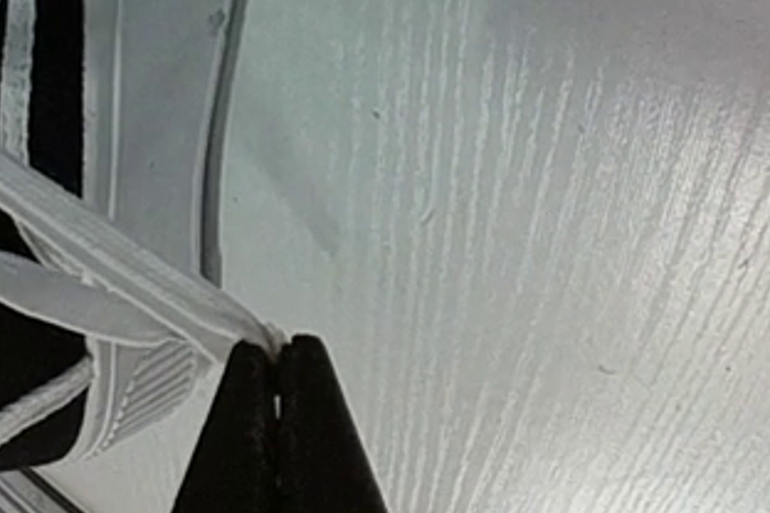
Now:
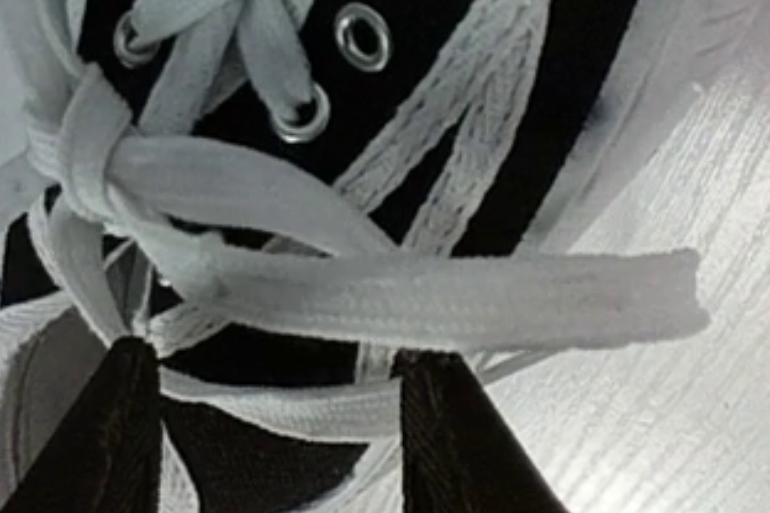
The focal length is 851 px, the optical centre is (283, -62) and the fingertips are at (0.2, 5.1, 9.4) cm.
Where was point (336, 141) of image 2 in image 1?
out of view
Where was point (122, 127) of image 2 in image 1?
out of view
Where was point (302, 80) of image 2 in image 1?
out of view
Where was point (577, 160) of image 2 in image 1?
out of view
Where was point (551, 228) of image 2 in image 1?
[105, 56]
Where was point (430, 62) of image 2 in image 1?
out of view
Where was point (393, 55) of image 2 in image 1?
out of view
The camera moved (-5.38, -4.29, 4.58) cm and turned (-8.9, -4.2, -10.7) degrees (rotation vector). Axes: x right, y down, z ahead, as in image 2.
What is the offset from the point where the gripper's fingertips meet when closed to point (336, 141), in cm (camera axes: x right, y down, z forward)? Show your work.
In image 1: out of view, so can't triangulate
Depth ≈ 10.3 cm
Right of the camera = (x - centre x) × depth / focal length = (336 - 283) × 10.3 / 851 = 0.6 cm
Down from the camera = (y - centre y) × depth / focal length = (141 - (-62)) × 10.3 / 851 = 2.5 cm
From the fingertips = (right, down, depth) - fingertips = (0.6, 2.5, 10.3) - (0.2, 5.1, 9.4) = (0.4, -2.6, 0.9) cm
Between the fingers? no
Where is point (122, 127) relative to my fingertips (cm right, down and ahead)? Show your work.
In image 1: out of view, so can't triangulate
Depth ≈ 10.5 cm
Right of the camera = (x - centre x) × depth / focal length = (122 - 283) × 10.5 / 851 = -2.0 cm
Down from the camera = (y - centre y) × depth / focal length = (127 - (-62)) × 10.5 / 851 = 2.3 cm
From the fingertips = (right, down, depth) - fingertips = (-2.0, 2.3, 10.5) - (0.2, 5.1, 9.4) = (-2.2, -2.8, 1.1) cm
Between the fingers? no
